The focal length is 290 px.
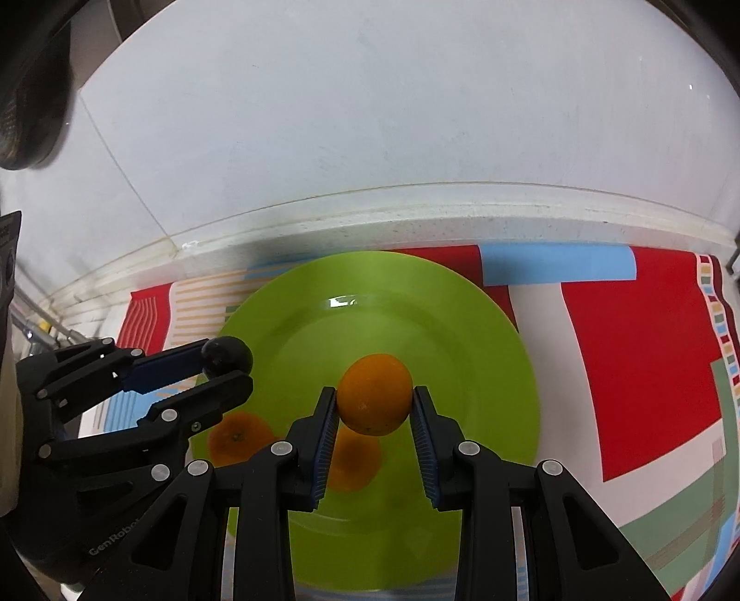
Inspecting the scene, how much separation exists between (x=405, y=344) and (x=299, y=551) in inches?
5.58

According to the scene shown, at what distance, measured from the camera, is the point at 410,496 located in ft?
0.42

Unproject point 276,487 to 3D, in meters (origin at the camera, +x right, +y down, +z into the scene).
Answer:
(-0.025, 0.043, 0.061)

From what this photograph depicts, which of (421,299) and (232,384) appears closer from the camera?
(232,384)

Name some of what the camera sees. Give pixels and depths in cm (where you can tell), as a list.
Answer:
- green plate (486, 352): 15.6 cm
- patterned cloth (638, 370)

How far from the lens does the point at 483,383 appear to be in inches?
5.87

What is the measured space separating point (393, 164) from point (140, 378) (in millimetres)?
193

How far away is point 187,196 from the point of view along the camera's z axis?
17.8 centimetres

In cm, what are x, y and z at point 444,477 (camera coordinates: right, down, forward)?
(1.9, 4.4, 6.8)

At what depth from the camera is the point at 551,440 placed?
134mm

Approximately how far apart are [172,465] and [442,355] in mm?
151

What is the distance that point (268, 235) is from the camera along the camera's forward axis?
0.21 meters

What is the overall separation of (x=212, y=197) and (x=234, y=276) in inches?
2.89

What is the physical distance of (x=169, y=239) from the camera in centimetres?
21.6

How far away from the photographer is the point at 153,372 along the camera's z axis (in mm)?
108

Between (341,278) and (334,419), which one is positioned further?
(341,278)

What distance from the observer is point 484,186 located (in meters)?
0.17

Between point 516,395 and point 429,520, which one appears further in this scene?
point 516,395
